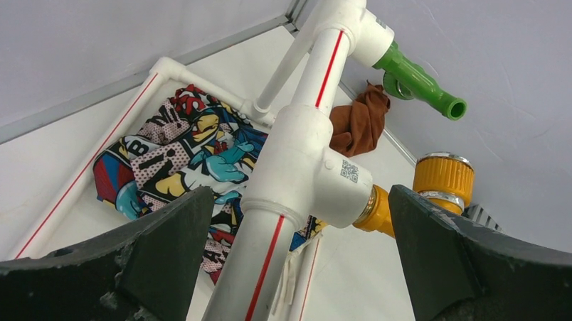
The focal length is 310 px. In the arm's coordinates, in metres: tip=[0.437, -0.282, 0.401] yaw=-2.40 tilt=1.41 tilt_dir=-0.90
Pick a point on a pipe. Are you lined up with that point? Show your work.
Pipe: at (242, 299)
Where the gripper would land, going straight down: (300, 189)
Gap right in the image ~ -0.024 m
Gap up in the image ~ -0.048 m
Image right, in the arm's axes = (cos(yaw), sin(yaw)) = (cos(-2.40), sin(-2.40)) = (-0.737, -0.675)
Image up, in the arm's axes = (-sin(yaw), cos(yaw)) = (0.675, -0.737)
Move = gap right * image right + gap up * image up = -0.024 * (-0.737, -0.675) + (-0.048) * (0.675, -0.737) = (-0.015, 0.052) m
New position = tip + move = (0.437, -0.282) + (-0.015, 0.052) = (0.422, -0.230) m
Distance to move = sqrt((-0.015)**2 + 0.052**2) = 0.054 m
Lined up (within 0.02 m)? 0.054 >= 0.02, so no
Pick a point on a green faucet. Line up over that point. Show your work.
Green faucet: at (409, 84)
Where the gripper would land, going straight down: (300, 189)
Gap right in the image ~ 0.116 m
Gap up in the image ~ 0.127 m
Image right, in the arm's axes = (cos(yaw), sin(yaw)) = (cos(-2.40), sin(-2.40)) = (-0.737, -0.675)
Image up, in the arm's axes = (-sin(yaw), cos(yaw)) = (0.675, -0.737)
Move = gap right * image right + gap up * image up = 0.116 * (-0.737, -0.675) + 0.127 * (0.675, -0.737) = (0.000, -0.172) m
New position = tip + move = (0.437, -0.282) + (0.000, -0.172) = (0.437, -0.454) m
Distance to move = sqrt(0.000**2 + (-0.172)**2) = 0.172 m
Lined up already (within 0.02 m)? 0.172 >= 0.02, so no
